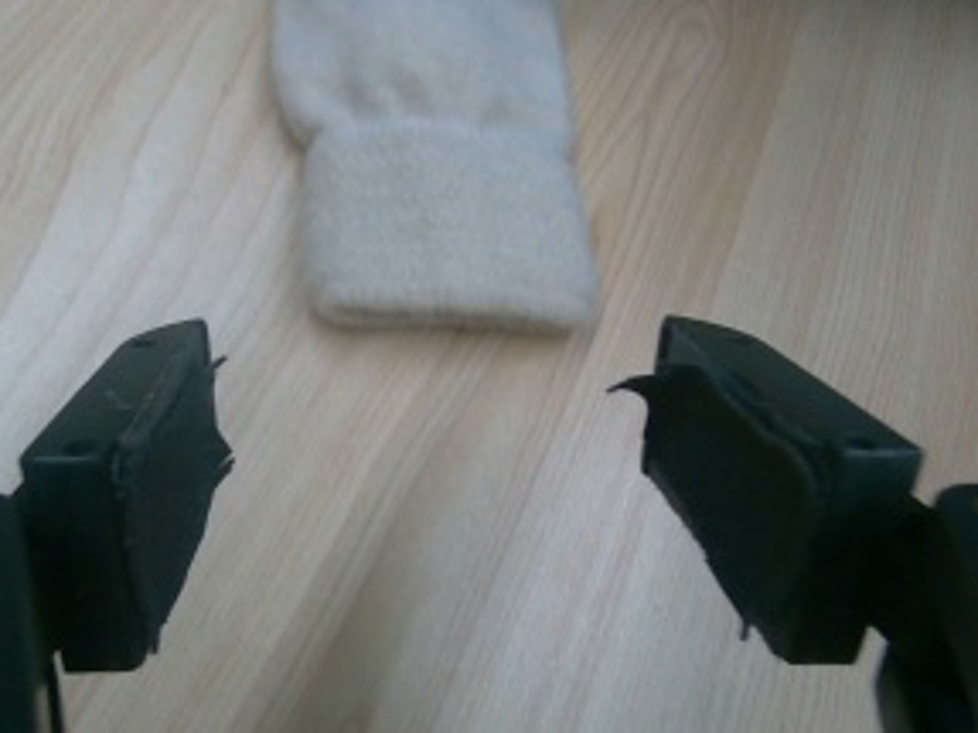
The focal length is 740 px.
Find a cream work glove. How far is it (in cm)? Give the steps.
Pixel: (424, 86)
Endpoints: (306, 170), (569, 132)
Span in the image = sqrt((569 - 306)^2 + (170 - 132)^2) = 266 px
Actual span ≈ 7.5 cm
Depth = focal length * actual span / span in the image = 740 * 7.5 / 266 = 20.9 cm
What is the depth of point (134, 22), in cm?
22.4
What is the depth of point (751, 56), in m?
0.254
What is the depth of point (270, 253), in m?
0.193
